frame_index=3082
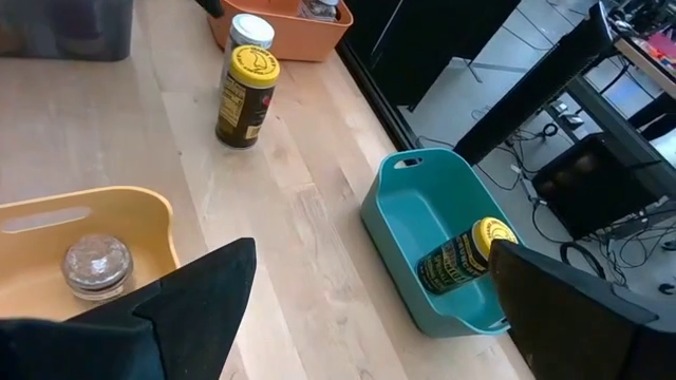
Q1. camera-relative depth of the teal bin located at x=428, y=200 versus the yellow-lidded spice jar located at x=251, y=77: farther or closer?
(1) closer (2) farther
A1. 2

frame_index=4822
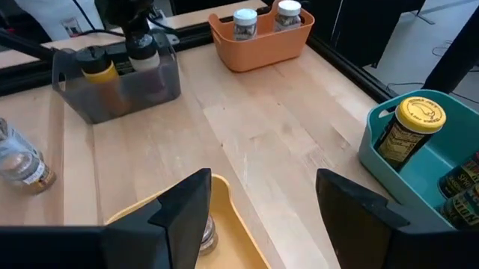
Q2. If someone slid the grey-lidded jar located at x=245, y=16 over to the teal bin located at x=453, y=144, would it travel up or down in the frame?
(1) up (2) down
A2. 2

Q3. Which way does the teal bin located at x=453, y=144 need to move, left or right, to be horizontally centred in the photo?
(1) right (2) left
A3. 2

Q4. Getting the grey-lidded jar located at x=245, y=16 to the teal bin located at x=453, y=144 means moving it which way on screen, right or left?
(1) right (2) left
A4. 1

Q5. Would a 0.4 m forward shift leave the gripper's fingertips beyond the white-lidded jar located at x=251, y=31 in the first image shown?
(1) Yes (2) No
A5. 1

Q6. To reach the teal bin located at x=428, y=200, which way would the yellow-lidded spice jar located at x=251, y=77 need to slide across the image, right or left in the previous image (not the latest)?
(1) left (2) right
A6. 2

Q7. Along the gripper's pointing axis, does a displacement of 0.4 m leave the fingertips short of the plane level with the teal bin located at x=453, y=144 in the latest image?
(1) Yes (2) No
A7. 2

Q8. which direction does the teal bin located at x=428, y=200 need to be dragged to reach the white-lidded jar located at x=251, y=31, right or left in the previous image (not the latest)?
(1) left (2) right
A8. 1

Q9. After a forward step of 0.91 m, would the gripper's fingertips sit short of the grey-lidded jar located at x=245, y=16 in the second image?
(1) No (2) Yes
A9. 1

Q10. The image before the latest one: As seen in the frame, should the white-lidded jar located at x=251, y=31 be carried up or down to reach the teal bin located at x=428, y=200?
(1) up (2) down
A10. 2

